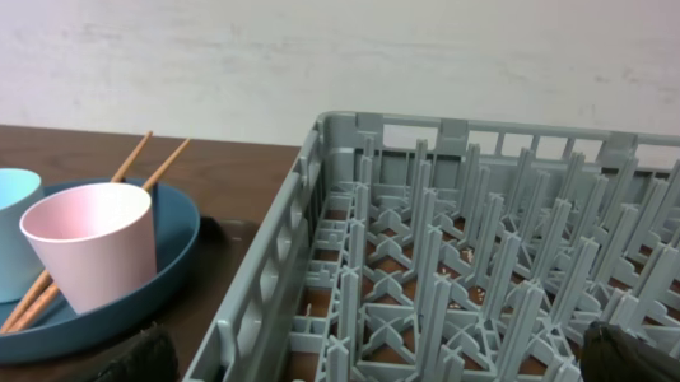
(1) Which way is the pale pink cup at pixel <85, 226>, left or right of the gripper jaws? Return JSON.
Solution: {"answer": "left"}
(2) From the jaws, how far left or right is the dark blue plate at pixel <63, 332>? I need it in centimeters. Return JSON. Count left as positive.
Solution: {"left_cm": 18.7}
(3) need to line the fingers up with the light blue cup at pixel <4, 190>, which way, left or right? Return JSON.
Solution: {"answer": "left"}
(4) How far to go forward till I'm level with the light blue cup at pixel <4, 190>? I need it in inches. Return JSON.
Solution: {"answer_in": 8.5}
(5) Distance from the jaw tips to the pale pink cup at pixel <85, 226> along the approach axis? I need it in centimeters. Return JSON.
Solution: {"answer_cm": 19.7}
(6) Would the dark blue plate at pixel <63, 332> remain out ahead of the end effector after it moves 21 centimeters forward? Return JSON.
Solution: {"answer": false}
